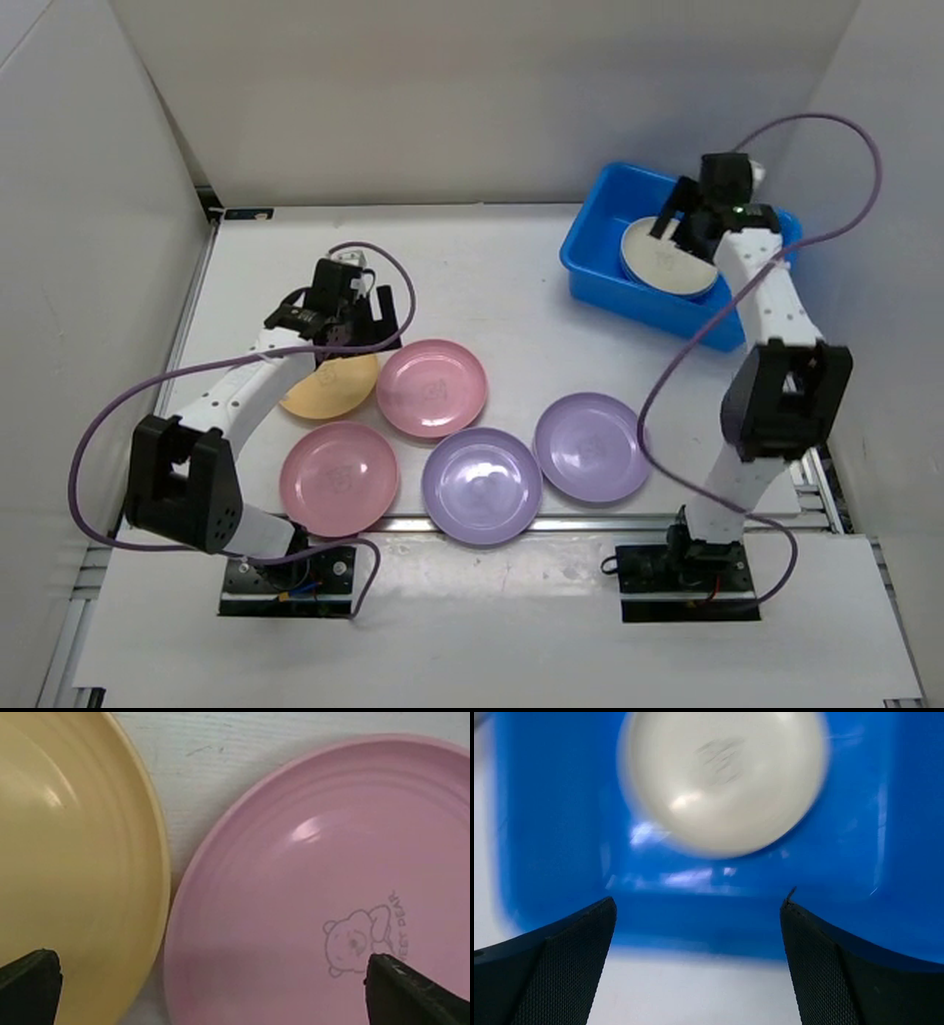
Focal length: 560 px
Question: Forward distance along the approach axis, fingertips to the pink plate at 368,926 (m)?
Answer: About 0.083 m

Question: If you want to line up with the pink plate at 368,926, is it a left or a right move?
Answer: Right

